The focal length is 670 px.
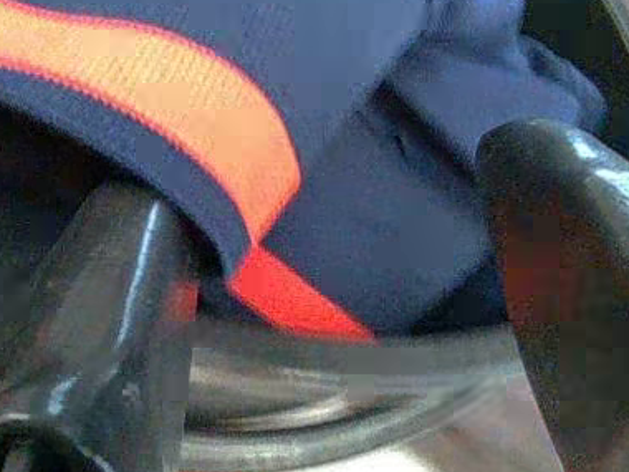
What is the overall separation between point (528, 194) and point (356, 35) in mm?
42

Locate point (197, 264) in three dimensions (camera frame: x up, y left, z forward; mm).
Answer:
(-4, 15, 87)

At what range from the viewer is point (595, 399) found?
0.242 ft

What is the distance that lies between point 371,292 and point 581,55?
17.0cm

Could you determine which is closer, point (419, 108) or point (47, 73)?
point (47, 73)

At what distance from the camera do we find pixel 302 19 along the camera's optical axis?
0.337 feet

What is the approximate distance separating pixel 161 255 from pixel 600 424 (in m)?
0.049

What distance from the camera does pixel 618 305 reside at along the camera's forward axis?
0.069 meters

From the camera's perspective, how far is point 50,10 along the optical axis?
0.279 feet

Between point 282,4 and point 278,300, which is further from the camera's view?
point 278,300

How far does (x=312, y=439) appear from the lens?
188 millimetres

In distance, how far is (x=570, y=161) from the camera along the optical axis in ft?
0.264

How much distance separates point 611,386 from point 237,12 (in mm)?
68

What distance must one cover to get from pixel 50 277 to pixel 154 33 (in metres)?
0.040

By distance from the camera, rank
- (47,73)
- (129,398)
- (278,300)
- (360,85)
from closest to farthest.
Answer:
1. (129,398)
2. (47,73)
3. (360,85)
4. (278,300)

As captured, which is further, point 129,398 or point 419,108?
point 419,108

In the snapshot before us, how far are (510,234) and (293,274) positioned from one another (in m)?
0.064

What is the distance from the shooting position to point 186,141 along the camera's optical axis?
84 millimetres

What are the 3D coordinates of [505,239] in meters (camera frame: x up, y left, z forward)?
(0.000, -0.026, 0.096)

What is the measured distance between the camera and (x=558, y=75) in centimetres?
21.8

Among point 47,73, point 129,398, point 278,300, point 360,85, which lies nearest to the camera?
point 129,398

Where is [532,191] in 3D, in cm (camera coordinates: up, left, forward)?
(0.6, -2.7, 8.6)

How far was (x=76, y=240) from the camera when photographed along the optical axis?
0.069 metres
